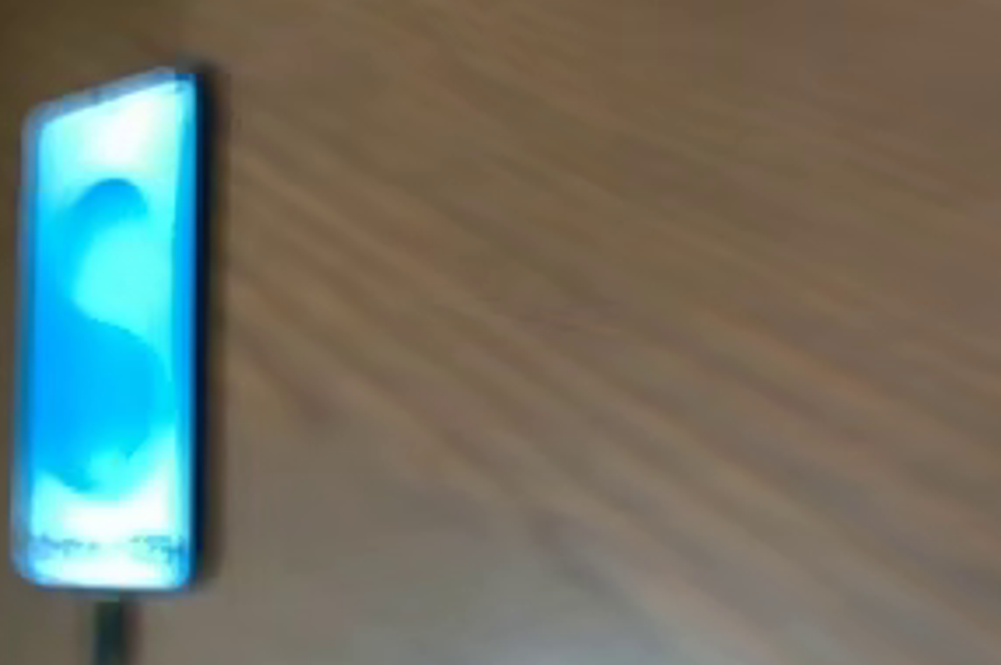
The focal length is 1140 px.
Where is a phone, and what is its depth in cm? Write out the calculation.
Pixel: (106, 467)
Endpoints: (105, 590), (120, 82)
Size in pixels = sqrt((120 - 105)^2 + (590 - 82)^2) = 508 px
True size: about 15.8 cm
Depth = focal length * true size / size in pixels = 1140 * 15.8 / 508 = 35.5 cm
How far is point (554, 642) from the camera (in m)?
0.278
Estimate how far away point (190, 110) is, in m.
0.339
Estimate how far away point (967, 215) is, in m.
0.234
